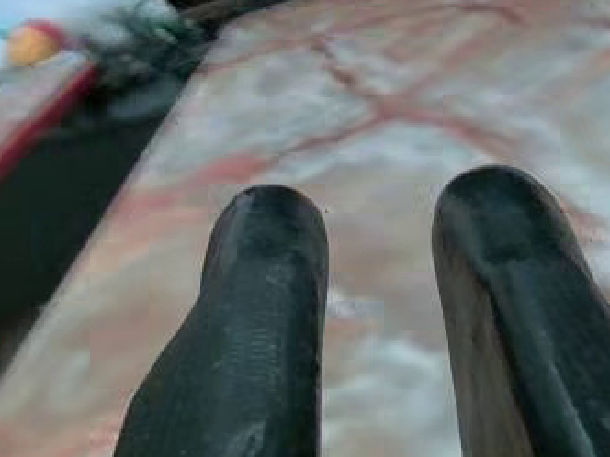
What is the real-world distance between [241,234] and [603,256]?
0.279 m

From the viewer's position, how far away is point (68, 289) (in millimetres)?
471

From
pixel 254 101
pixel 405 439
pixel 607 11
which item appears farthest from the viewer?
pixel 254 101

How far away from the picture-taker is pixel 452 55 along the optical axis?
562 millimetres

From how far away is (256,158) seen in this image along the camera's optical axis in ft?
1.741

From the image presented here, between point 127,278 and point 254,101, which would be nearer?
point 127,278

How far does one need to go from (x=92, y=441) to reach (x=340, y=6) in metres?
0.541

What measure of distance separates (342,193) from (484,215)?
1.181 feet

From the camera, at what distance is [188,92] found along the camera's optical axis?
2.284ft

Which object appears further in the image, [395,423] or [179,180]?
[179,180]

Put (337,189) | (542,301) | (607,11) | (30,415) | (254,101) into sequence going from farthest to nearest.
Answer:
(254,101) > (607,11) > (337,189) > (30,415) > (542,301)

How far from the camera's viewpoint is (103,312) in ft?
1.426

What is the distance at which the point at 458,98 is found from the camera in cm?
50.2

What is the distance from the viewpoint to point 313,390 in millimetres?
67

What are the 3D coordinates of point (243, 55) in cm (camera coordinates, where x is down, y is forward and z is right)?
(-17.4, 73.5, -6.1)

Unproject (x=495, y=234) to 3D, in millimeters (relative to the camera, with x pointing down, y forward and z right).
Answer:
(1, 86, 22)

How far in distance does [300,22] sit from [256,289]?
71.5 centimetres

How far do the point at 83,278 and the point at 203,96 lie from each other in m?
0.253

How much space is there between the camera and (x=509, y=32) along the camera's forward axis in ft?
1.842

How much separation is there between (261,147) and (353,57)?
143mm

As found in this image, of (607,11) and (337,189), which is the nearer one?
(337,189)

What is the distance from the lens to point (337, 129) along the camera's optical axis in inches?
20.70

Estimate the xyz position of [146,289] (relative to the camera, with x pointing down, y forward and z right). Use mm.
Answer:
(35, 441, -93)
